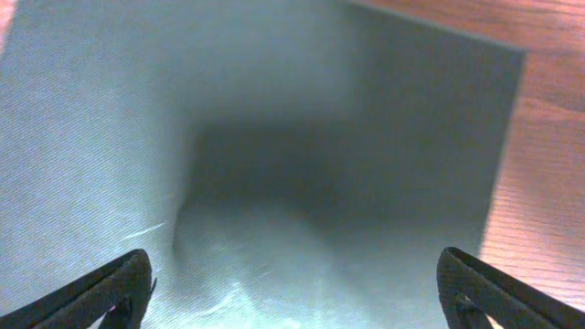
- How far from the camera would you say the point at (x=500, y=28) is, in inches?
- roughly 8.0 inches
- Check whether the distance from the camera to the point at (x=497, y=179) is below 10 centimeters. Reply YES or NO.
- NO
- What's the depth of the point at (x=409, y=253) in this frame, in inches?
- roughly 8.1 inches
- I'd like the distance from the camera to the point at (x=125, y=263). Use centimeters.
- roughly 8.4 centimeters
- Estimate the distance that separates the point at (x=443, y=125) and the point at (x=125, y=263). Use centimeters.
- roughly 20.2 centimeters
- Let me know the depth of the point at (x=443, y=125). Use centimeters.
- roughly 20.3 centimeters
